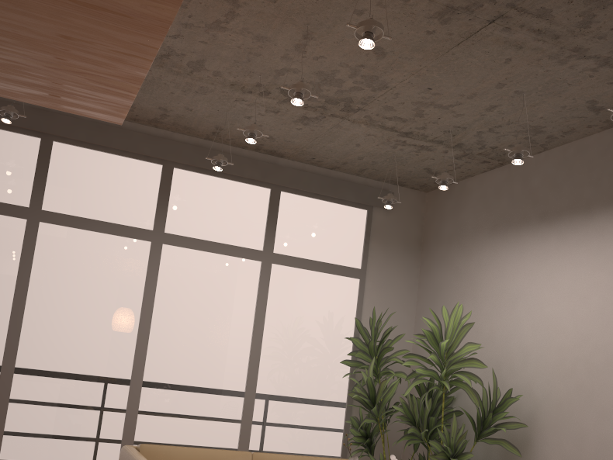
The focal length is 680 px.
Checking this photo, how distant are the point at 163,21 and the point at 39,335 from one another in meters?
3.72

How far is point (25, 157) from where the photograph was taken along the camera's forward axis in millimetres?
5590

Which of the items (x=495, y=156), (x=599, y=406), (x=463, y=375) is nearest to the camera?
(x=599, y=406)

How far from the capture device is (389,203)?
592 cm

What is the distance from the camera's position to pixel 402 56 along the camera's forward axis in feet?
14.0

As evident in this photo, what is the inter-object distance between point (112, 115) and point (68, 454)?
125 inches

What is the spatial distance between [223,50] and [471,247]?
2.97 m

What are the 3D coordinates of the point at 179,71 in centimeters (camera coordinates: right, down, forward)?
(-88, -110, 484)

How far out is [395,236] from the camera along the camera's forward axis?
6.87m

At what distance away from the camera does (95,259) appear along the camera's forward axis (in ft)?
18.7

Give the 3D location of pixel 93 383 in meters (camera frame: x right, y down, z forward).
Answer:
(-1.76, 1.27, 5.53)

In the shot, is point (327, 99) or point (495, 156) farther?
point (495, 156)

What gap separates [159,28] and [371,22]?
101 cm

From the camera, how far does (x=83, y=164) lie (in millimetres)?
5767

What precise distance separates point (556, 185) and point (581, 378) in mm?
1504

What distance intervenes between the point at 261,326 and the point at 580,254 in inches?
108

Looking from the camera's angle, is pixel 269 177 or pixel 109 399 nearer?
pixel 109 399

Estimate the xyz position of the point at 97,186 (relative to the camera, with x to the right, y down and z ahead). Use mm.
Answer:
(-1769, -366, 5784)

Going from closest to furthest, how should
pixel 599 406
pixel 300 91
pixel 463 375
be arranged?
1. pixel 300 91
2. pixel 599 406
3. pixel 463 375

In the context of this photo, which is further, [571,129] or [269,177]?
[269,177]

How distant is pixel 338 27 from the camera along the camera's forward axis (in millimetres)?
3999

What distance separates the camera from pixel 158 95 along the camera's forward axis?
532cm

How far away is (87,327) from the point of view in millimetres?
5578
